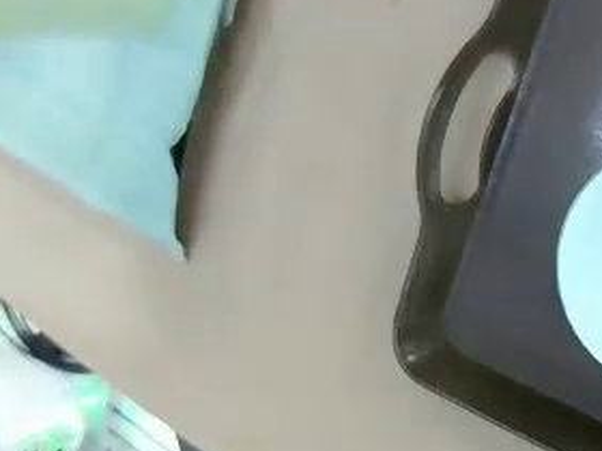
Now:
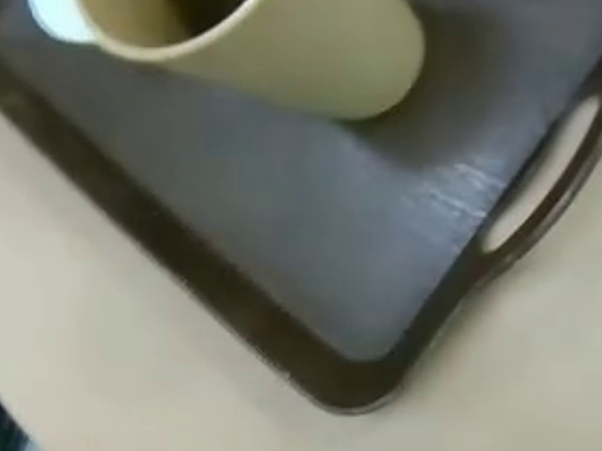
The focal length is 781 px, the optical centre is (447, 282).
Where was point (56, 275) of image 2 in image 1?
out of view
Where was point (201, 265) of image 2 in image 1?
out of view
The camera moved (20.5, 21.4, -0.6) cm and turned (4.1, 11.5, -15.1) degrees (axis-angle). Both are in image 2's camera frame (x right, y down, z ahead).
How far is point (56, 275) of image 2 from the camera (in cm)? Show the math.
In image 1: out of view, so can't triangulate
Estimated depth ≈ 42.4 cm
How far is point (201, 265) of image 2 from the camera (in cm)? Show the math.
In image 1: out of view, so can't triangulate
Estimated depth ≈ 37.9 cm
